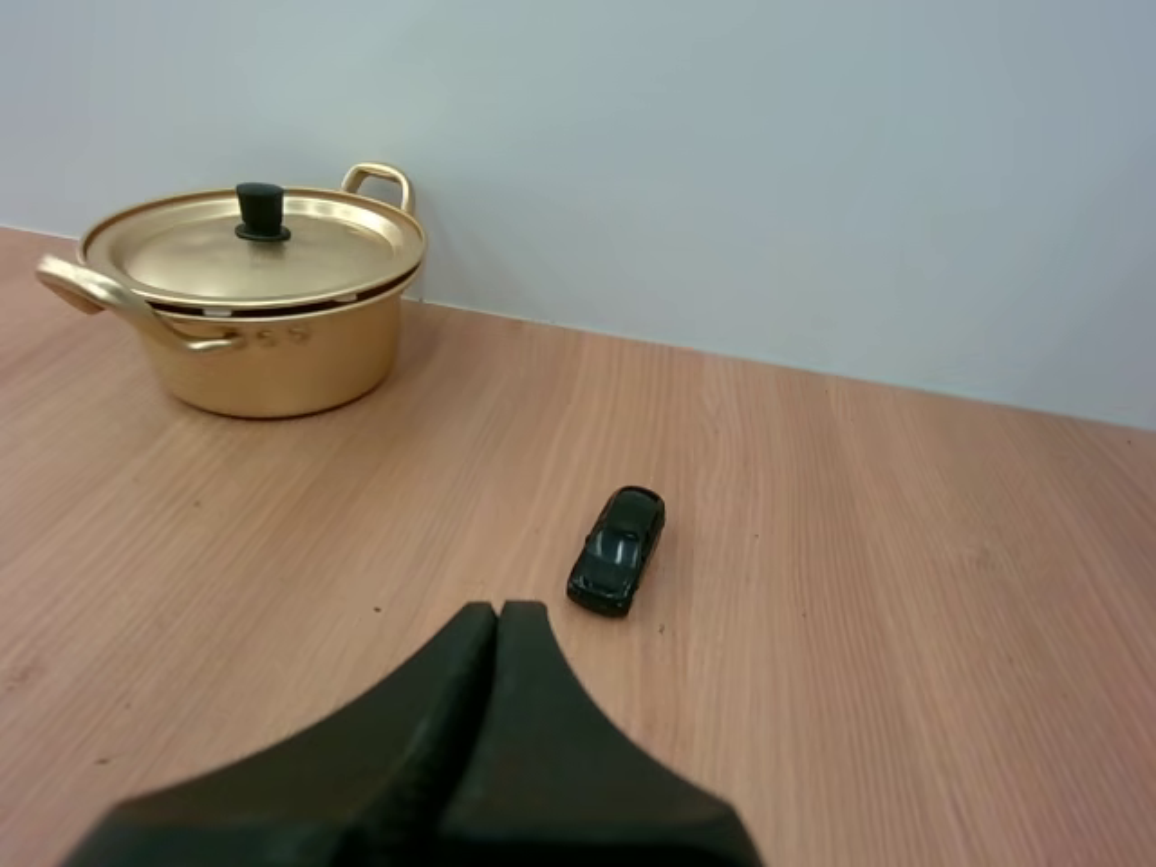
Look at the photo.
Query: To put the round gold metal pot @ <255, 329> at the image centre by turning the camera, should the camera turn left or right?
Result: left
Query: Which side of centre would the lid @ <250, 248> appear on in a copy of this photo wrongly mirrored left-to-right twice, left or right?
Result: left
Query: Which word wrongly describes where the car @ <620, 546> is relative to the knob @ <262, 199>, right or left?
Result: left
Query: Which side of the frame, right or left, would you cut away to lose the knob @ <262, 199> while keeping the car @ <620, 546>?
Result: left
